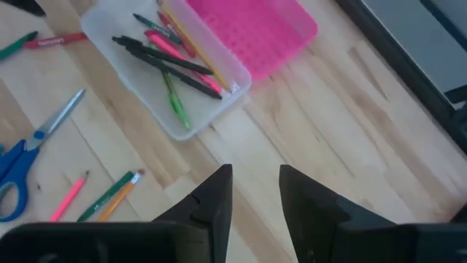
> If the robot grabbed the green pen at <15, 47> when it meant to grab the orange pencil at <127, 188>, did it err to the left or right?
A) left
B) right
A
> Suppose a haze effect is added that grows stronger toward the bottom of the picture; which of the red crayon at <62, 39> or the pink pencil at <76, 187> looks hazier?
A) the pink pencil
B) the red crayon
A
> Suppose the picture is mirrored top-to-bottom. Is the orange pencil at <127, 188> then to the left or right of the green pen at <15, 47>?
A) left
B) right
B
